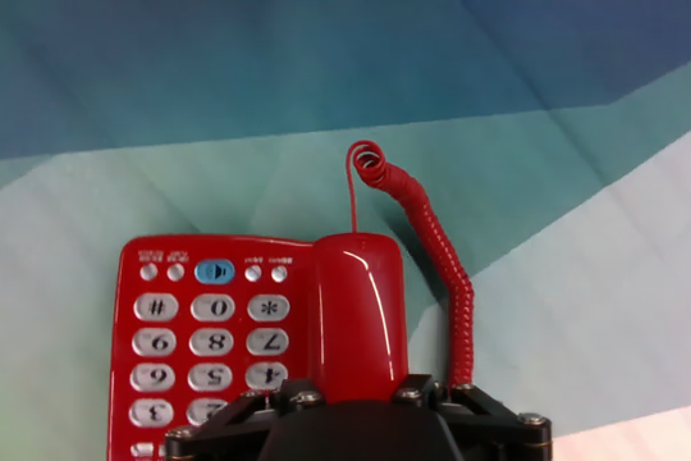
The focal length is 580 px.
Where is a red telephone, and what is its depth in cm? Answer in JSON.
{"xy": [250, 311], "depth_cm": 31.5}
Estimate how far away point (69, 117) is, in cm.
33.3
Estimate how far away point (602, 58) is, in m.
0.358
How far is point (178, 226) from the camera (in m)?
0.343
